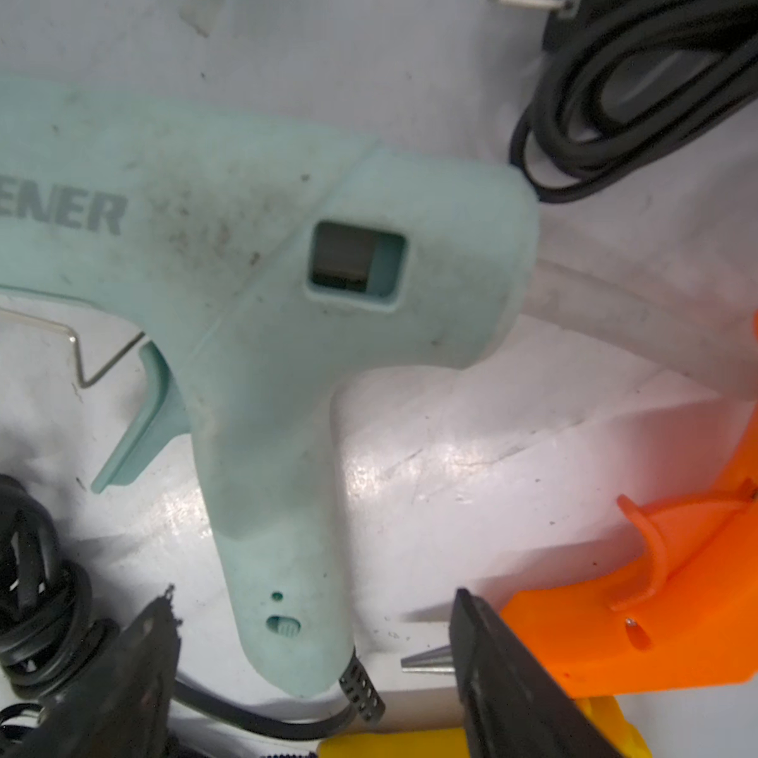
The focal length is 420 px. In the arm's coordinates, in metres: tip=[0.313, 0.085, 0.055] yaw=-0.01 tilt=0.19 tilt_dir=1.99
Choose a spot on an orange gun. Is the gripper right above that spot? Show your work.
Orange gun: at (748, 590)
Spot straight below the gripper: (325, 570)
Error right in the picture ≈ 0.104 m
Error up in the picture ≈ 0.001 m
Picture right, in the arm's axes = (cos(yaw), sin(yaw)) = (cos(-0.01), sin(-0.01)) = (1.000, -0.010)
Picture up, in the arm's axes = (-sin(yaw), cos(yaw)) = (0.010, 1.000)
Move = error right × picture right + error up × picture up = 0.104 × (1.000, -0.010) + 0.001 × (0.010, 1.000) = (0.104, 0.000) m
Goal = tip + move = (0.313, 0.085) + (0.104, 0.000) = (0.417, 0.085) m
Distance to move = √(0.104² + 0.000²) = 0.104 m
Lined up (within 0.02 m)? 0.104 ≥ 0.02, so no
